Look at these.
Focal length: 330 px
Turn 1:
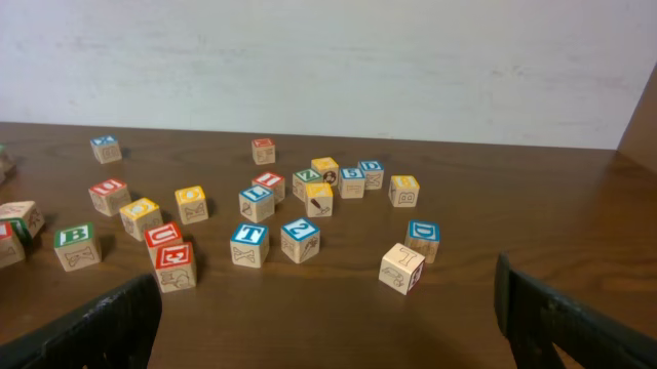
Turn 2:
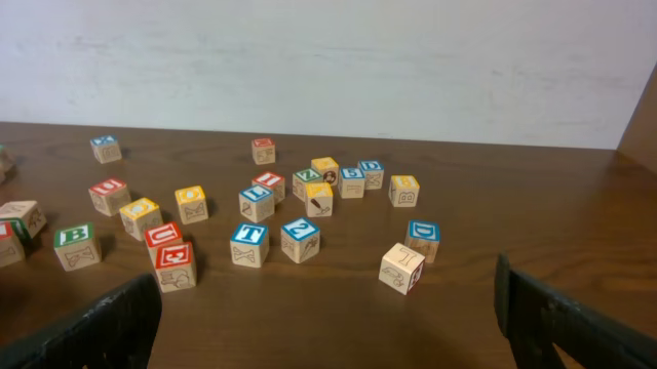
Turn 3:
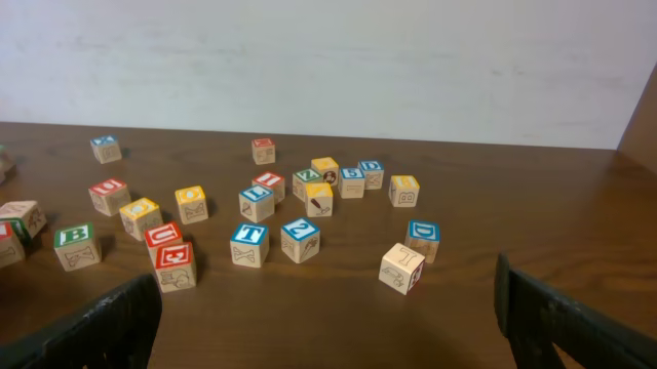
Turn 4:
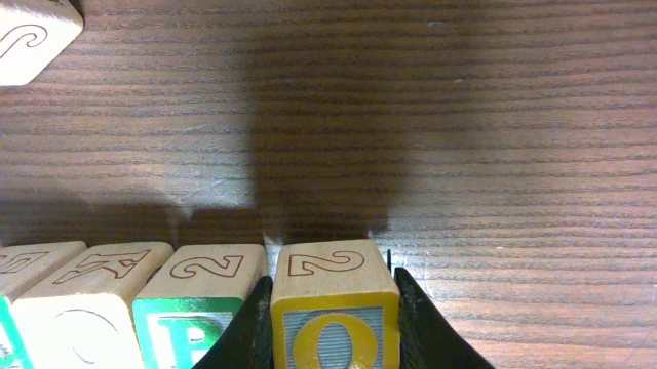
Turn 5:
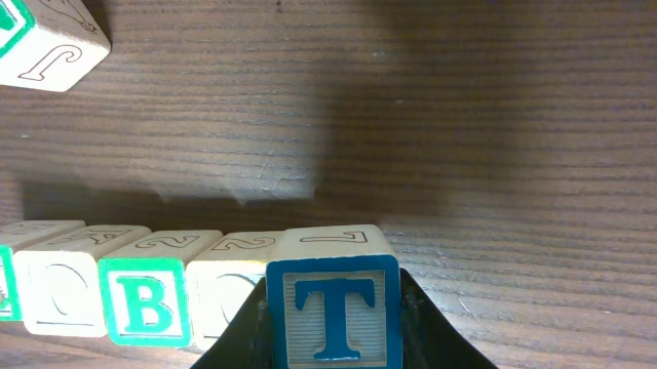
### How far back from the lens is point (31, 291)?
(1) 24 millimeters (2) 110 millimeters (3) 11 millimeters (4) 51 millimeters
2

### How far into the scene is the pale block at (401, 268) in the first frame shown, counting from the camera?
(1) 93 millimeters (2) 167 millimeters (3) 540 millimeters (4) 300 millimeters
4

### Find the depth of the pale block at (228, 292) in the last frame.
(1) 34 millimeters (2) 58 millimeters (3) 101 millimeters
3

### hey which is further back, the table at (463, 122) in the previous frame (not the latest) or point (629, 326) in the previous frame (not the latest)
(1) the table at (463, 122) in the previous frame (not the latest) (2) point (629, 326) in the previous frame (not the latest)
2

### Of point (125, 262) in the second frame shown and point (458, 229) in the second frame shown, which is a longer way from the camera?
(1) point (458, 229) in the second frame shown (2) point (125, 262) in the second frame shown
1

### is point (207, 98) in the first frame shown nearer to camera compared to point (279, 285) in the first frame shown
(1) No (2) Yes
1

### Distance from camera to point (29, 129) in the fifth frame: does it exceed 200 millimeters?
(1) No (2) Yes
1

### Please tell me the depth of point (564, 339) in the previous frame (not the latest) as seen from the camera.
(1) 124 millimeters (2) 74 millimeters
1

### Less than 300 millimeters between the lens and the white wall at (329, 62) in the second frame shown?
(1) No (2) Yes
1

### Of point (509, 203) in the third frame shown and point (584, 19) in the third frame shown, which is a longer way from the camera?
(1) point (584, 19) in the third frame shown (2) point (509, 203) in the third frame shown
1

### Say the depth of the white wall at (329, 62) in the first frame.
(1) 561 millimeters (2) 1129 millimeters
1

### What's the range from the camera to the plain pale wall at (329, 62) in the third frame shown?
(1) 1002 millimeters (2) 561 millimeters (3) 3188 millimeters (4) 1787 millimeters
2

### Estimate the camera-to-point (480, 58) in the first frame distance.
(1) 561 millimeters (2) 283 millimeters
1

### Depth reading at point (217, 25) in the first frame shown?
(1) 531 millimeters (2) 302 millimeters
1

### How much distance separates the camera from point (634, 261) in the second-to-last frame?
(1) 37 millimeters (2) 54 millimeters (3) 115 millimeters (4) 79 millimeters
3

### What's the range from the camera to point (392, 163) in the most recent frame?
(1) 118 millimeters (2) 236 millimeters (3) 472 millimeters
1

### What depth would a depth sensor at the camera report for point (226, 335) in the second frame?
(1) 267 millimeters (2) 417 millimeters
1

